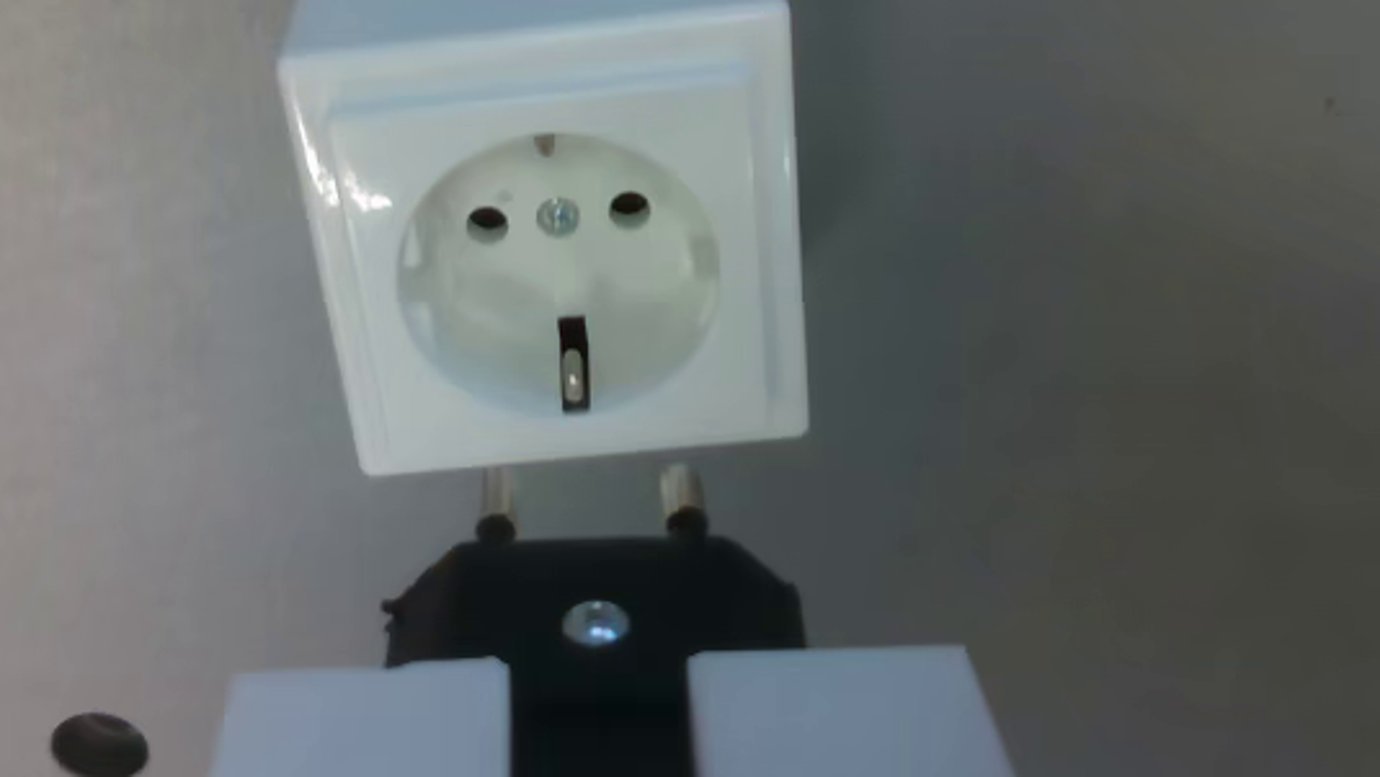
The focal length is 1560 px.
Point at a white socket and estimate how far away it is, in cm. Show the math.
Position in the image: (545, 143)
Endpoints: (307, 210), (792, 161)
Apparent span = √((792 − 307)² + (210 − 161)²) = 487 px
True span ≈ 5.8 cm
Distance from the camera = focal length × true span / apparent span = 1560 × 5.8 / 487 = 18.6 cm
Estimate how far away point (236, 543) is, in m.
0.270
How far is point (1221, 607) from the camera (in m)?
0.279
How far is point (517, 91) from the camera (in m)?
0.177
